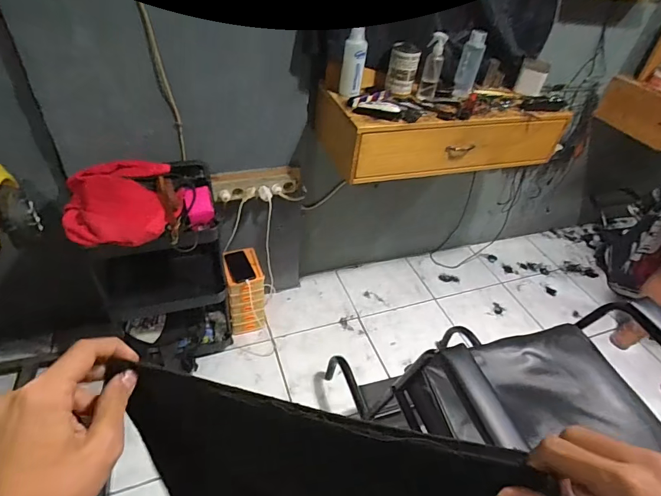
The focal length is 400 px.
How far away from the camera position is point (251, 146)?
53.54 inches

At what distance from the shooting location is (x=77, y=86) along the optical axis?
1015 mm

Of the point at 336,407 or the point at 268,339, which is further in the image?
the point at 268,339

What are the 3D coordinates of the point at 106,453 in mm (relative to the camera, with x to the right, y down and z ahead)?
(-135, 124, 240)

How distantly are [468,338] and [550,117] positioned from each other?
81.3 cm

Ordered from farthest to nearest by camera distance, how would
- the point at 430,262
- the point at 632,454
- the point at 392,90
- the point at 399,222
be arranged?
the point at 430,262 > the point at 399,222 > the point at 392,90 > the point at 632,454

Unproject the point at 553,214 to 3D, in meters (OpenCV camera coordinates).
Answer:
(1.205, -0.183, 2.158)

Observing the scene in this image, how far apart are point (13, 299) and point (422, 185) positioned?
1597mm

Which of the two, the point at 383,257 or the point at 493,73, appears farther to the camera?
the point at 383,257

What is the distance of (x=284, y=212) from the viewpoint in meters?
1.611

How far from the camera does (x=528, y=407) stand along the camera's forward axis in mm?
887

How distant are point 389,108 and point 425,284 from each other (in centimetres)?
104.3

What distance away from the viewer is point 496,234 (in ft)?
6.629

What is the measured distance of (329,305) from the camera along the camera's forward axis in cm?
178.2

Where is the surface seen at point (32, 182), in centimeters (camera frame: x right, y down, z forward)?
(-88.1, -19.3, 117.9)

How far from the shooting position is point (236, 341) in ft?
5.174

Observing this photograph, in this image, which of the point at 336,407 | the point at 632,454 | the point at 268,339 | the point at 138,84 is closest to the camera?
the point at 632,454

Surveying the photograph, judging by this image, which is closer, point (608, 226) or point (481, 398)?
point (481, 398)

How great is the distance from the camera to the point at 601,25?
1497 mm

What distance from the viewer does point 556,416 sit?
0.856 metres

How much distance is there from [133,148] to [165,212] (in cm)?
22.9

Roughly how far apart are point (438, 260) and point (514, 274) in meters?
0.382

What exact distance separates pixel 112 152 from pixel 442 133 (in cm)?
95.2
